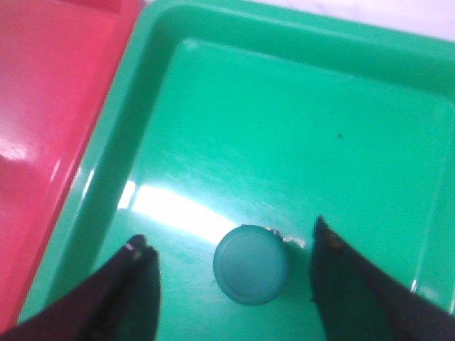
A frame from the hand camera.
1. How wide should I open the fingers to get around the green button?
Best guess: 3.7 centimeters.
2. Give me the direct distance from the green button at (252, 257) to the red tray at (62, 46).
Around 25.1 centimeters.
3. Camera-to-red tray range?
30.5 centimeters from the camera.
